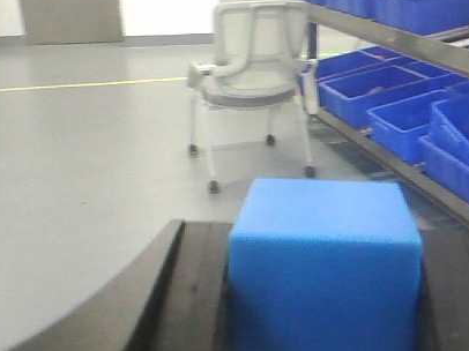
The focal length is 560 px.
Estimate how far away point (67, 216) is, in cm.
246.6
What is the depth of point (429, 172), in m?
2.21
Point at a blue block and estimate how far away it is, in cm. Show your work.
Pixel: (324, 267)
Opposite edges: (231, 289), (417, 297)
Size in pixels = sqrt((417 - 231)^2 + (297 - 289)^2) = 186 px
Real size ≈ 3.0 cm
Distance from the camera = focal length * real size / size in pixels = 560 * 3.0 / 186 = 9.0 cm
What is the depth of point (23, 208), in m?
2.52
